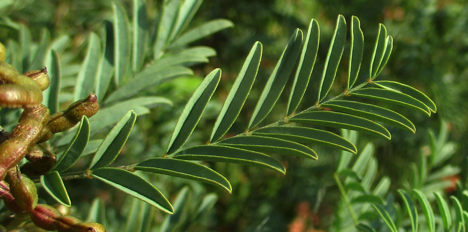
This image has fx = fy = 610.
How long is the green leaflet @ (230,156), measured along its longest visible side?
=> It's 1.9 centimeters long.
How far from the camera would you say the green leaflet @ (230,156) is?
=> About 11.0 centimeters.
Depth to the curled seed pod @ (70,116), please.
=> Roughly 10.7 centimeters from the viewpoint.
